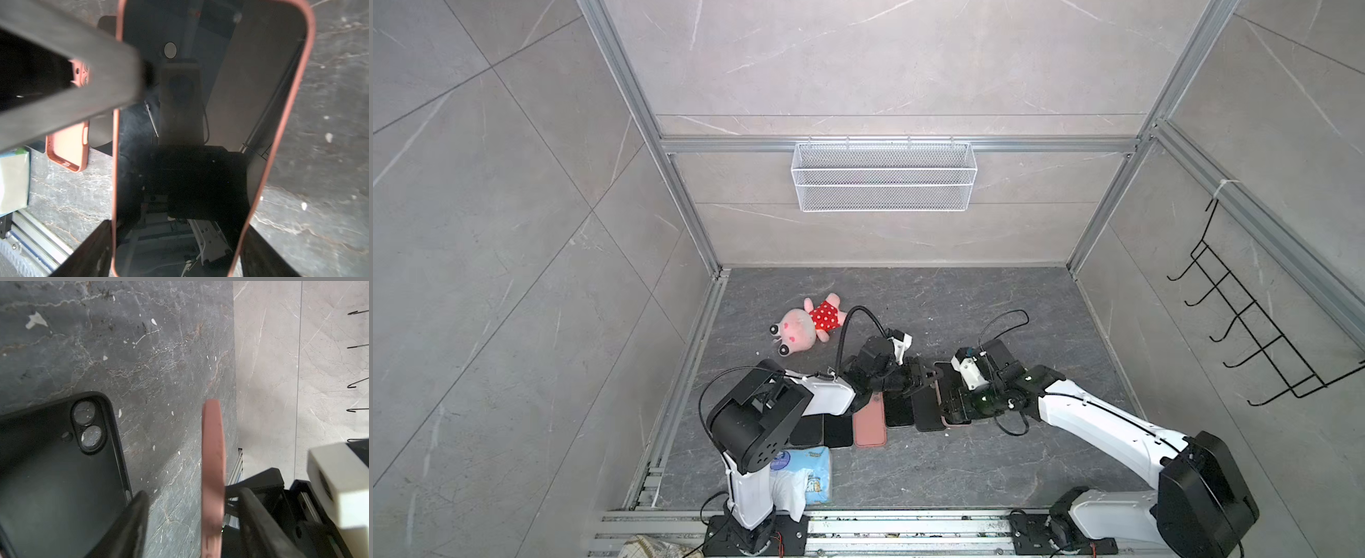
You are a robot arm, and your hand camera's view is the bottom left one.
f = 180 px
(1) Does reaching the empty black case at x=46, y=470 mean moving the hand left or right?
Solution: Easy: left.
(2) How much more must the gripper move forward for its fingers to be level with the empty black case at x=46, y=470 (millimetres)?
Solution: Close to 14 millimetres.
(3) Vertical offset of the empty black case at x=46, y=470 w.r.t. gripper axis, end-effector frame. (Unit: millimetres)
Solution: Go 7 millimetres up.
